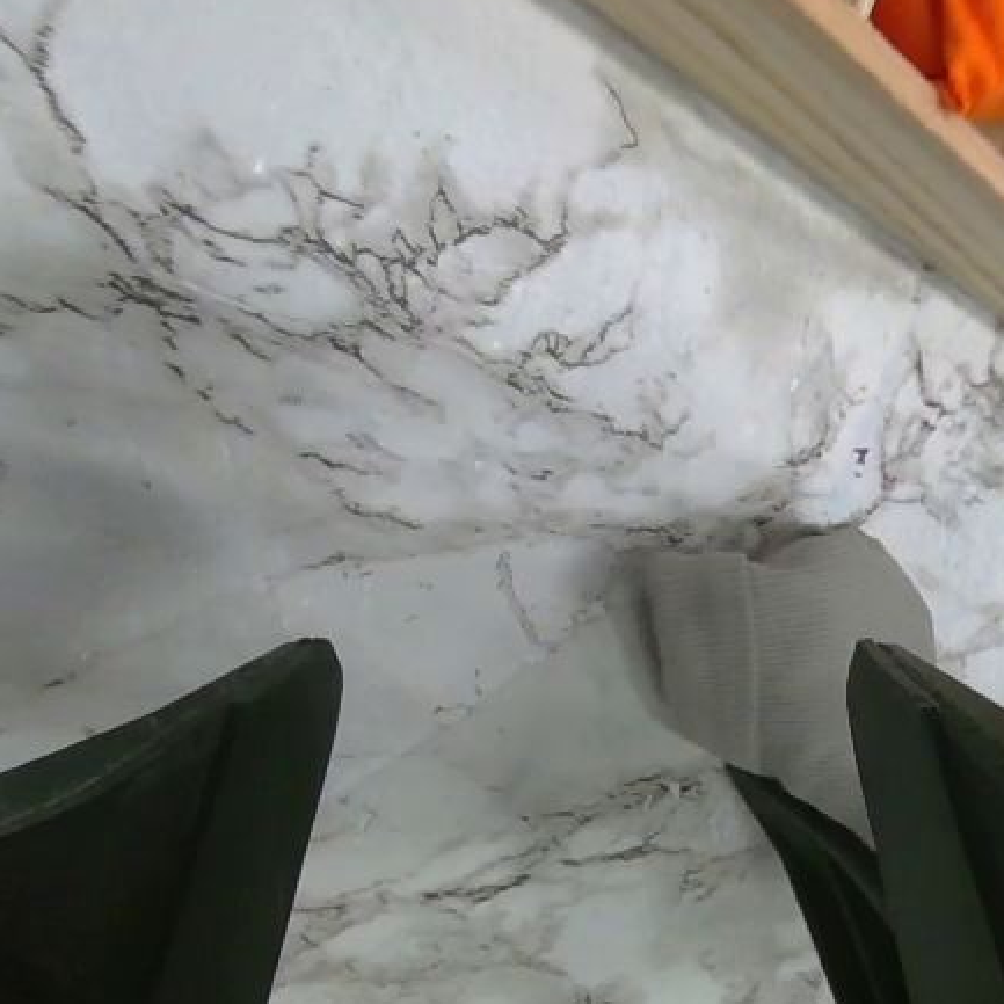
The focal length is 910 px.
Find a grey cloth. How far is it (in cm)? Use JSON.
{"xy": [754, 638], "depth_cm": 21.6}
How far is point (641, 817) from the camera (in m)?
0.260
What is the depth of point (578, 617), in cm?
22.6
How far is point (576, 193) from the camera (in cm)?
19.3
